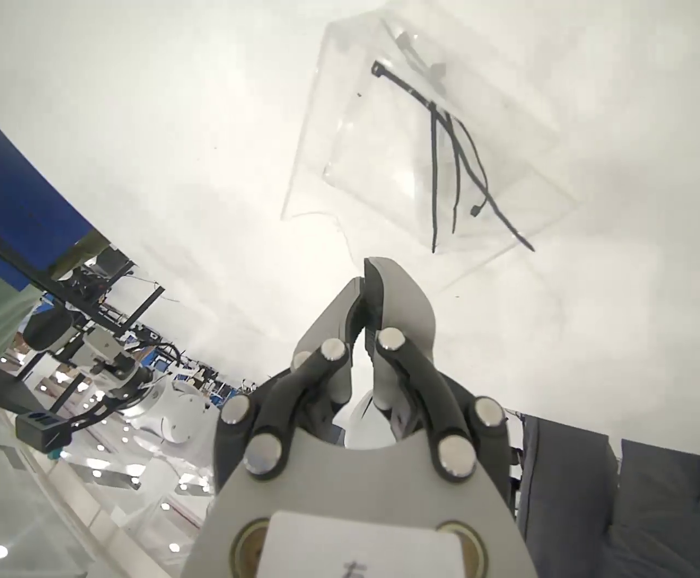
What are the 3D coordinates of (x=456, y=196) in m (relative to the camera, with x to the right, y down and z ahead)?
(0.052, -0.041, 0.131)

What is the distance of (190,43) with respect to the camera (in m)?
0.119

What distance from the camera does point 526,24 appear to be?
76 mm

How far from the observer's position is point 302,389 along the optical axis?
7.3 centimetres

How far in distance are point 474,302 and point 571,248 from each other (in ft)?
0.232

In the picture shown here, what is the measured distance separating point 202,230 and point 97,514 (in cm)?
597.4

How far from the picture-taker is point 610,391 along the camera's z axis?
20.1cm

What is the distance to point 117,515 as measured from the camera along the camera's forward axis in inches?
134.22

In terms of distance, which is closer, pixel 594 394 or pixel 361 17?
pixel 361 17

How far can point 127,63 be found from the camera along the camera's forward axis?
0.458ft

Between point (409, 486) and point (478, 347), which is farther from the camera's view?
point (478, 347)

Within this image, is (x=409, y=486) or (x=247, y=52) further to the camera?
(x=247, y=52)

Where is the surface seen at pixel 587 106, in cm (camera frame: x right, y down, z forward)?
(8.2, -6.0, 8.5)

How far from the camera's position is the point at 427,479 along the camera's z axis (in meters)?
0.054

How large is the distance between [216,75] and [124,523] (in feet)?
20.033

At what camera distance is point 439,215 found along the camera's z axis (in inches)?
5.65

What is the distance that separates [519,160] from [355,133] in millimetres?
74
